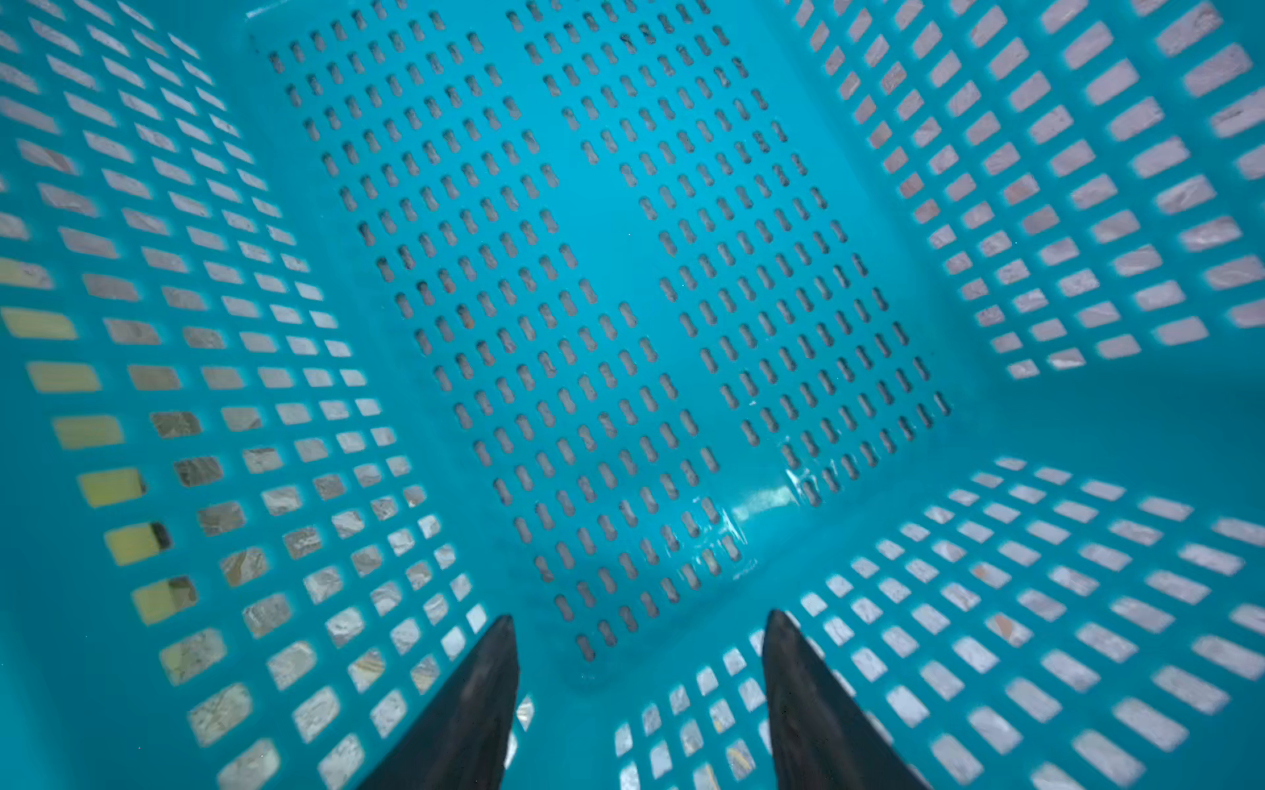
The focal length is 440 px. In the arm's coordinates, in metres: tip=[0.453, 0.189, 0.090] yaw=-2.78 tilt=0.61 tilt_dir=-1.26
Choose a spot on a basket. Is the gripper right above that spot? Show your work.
Basket: pixel (626, 322)
Where the gripper would land: (624, 560)
Offset right in the picture ≈ 0.000 m
Offset up in the picture ≈ 0.083 m
Picture right, in the arm's axes = (cos(yaw), sin(yaw)) = (cos(-2.78), sin(-2.78)) = (-0.935, -0.354)
Picture up, in the arm's axes = (-sin(yaw), cos(yaw)) = (0.354, -0.935)
Move = offset right × picture right + offset up × picture up = 0.000 × (-0.935, -0.354) + 0.083 × (0.354, -0.935) = (0.029, -0.078) m
Target = tip + move = (0.453, 0.189) + (0.029, -0.078) = (0.482, 0.111) m
Distance to move = √(0.029² + (-0.078)²) = 0.083 m
Lined up (within 0.02 m)? 0.083 ≥ 0.02, so no
